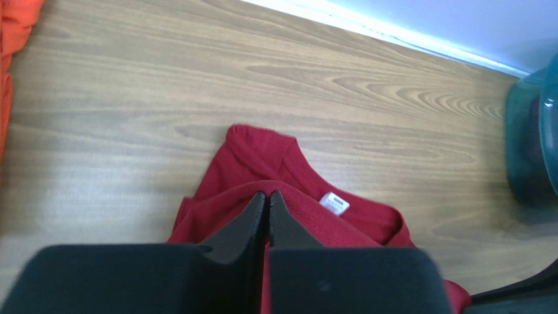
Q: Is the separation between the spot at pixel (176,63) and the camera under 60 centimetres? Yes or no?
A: Yes.
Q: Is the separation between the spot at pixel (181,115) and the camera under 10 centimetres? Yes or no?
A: No.
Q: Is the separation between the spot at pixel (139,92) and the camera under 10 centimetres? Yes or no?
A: No.
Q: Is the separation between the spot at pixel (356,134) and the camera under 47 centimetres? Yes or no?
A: Yes.
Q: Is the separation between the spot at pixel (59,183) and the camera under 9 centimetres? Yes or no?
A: No.
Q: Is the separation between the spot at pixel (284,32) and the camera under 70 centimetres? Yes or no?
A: Yes.
